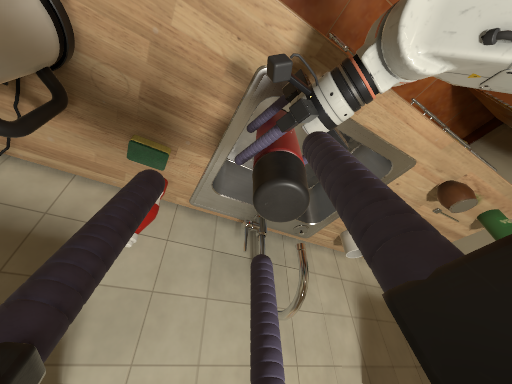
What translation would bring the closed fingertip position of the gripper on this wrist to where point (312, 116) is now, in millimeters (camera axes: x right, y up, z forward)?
(77, 96, 115)

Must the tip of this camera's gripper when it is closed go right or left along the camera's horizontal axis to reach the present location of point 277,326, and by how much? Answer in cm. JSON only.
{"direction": "right", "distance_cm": 2.1}

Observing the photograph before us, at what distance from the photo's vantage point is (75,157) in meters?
0.584

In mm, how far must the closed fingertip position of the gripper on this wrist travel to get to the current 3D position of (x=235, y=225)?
693

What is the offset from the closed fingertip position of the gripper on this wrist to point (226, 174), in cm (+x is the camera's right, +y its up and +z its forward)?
(-10.0, 6.9, 63.4)

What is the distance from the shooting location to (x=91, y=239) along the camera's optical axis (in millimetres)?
74

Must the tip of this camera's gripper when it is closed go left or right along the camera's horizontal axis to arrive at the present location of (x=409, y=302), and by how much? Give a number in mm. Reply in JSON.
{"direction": "right", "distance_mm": 35}

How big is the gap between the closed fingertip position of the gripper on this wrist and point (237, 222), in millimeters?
705

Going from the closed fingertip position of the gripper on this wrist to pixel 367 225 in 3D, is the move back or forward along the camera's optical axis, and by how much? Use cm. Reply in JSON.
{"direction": "back", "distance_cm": 8.8}

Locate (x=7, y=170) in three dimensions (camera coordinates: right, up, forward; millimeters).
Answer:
(-649, 56, 553)

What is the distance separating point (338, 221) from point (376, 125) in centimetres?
42.9

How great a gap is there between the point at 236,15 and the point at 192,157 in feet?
1.115

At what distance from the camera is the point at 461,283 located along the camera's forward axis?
0.033m

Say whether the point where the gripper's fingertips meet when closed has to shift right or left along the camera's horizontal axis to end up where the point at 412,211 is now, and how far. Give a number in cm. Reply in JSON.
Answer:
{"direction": "right", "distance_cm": 4.6}

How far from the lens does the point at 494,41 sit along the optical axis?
0.186 meters

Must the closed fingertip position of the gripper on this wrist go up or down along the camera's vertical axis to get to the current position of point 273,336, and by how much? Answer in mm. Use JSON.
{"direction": "down", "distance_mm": 72}

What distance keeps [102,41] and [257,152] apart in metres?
0.367

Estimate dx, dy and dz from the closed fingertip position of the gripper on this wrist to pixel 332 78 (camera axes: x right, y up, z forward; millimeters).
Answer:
(104, 147, 124)

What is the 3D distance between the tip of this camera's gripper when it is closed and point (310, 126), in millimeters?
195

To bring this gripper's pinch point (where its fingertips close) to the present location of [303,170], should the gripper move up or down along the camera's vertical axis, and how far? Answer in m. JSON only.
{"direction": "up", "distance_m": 0.032}
